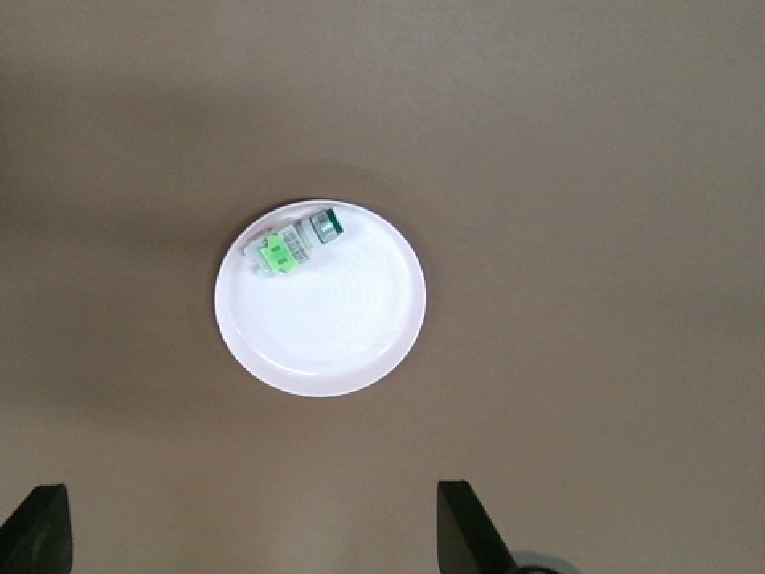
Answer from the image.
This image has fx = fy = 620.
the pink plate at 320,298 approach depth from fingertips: 15.6 in
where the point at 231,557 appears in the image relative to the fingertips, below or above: Below
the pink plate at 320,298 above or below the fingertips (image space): Above
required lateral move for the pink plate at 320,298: Right
